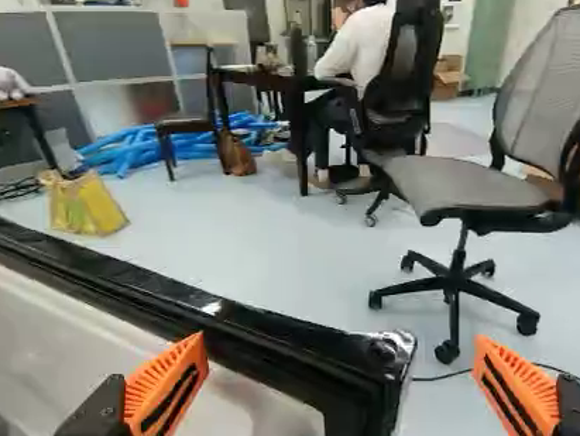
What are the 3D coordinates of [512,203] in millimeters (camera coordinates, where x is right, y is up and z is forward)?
(624, 43, 878)

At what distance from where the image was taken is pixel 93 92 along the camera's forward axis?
3.370 meters

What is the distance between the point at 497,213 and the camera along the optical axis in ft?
2.900

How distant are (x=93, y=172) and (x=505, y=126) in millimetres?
2141

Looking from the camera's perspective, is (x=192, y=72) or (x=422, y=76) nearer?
(x=422, y=76)

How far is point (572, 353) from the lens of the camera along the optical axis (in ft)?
3.287

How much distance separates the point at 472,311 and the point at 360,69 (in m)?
1.319

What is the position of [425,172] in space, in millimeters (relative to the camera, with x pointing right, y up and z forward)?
(464, 154, 1132)

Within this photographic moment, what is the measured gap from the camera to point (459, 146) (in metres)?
3.684

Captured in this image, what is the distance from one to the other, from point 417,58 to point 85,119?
9.467 ft

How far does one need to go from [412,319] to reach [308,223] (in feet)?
3.269

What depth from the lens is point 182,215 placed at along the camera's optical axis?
7.695 ft

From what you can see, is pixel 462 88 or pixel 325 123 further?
pixel 462 88

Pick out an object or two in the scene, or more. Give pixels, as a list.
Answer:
- fridge door [363, 411]
- mesh chair [483, 192]

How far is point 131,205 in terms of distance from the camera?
8.414 ft

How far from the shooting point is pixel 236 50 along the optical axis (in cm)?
402.0

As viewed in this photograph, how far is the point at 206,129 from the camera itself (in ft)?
9.966

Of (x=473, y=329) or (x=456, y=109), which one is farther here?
(x=456, y=109)
